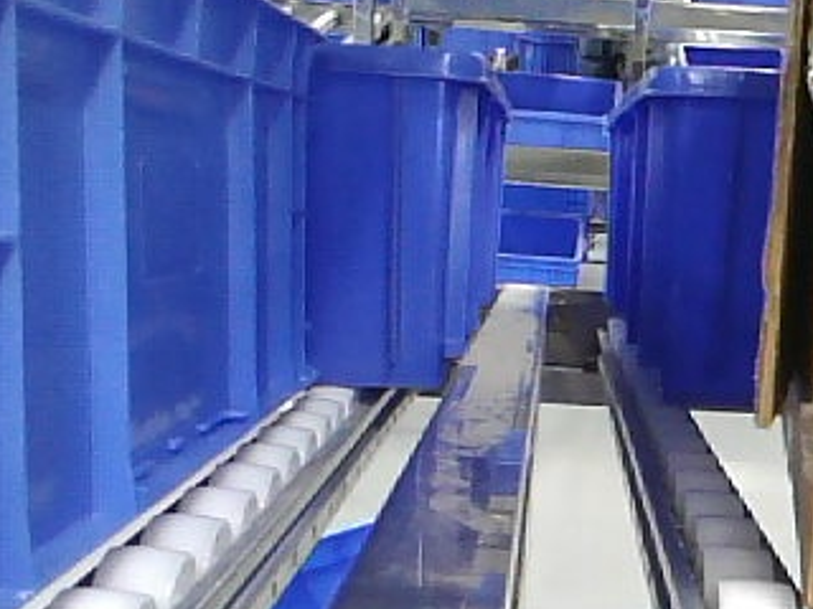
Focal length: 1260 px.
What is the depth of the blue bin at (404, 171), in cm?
61.9
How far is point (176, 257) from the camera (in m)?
0.408
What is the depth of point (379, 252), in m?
0.617
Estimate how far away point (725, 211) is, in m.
0.628
